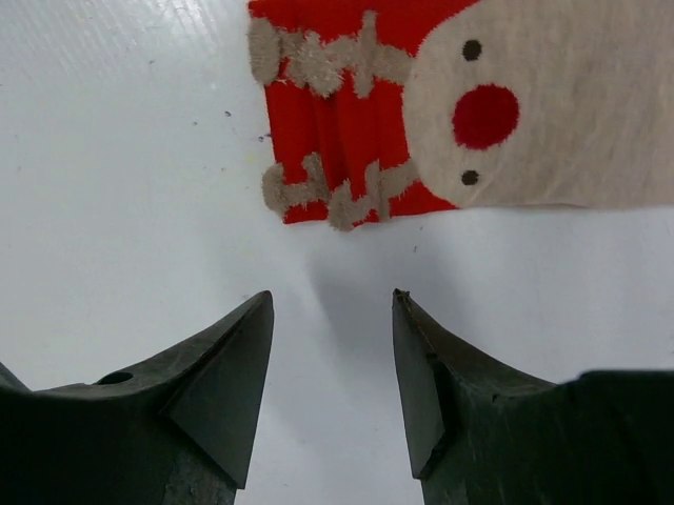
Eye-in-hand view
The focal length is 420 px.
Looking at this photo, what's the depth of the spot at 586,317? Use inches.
Approximately 7.7 in.
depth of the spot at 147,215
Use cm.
Looks like 17.4 cm.
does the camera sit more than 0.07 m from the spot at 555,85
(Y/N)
Y
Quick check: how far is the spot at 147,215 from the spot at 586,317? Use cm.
Just about 20.4 cm.
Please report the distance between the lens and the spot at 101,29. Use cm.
That's 14.3 cm.
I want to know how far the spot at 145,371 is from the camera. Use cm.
Approximately 8.0 cm.
